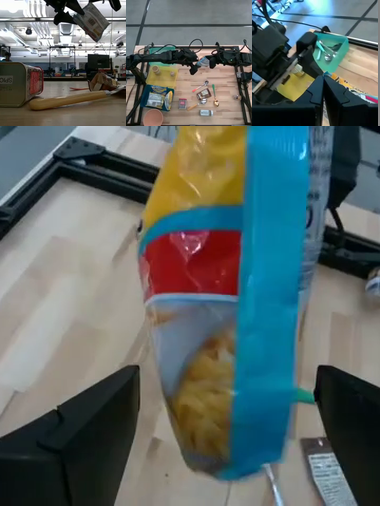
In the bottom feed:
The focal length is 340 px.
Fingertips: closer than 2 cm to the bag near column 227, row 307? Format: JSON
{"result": false}

